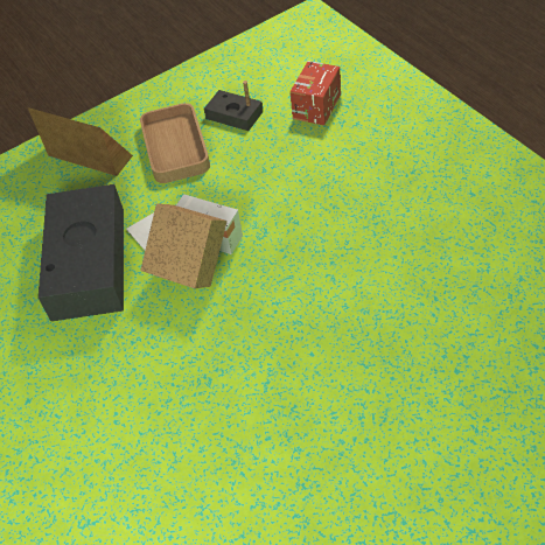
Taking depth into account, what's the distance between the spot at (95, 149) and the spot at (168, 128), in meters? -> about 0.125 meters
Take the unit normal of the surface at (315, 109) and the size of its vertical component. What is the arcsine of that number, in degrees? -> about 0°
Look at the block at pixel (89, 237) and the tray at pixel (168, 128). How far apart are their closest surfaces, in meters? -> about 0.065 meters
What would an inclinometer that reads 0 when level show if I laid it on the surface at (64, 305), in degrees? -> about 90°
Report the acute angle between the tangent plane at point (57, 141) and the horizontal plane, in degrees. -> about 90°
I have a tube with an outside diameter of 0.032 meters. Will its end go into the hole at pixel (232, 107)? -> no
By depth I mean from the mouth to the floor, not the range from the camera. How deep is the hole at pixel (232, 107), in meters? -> about 0.008 meters
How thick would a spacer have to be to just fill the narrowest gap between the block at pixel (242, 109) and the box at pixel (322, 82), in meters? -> about 0.048 meters
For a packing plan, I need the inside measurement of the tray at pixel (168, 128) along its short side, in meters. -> about 0.074 meters
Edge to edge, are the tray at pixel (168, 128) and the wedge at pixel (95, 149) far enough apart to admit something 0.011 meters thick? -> yes
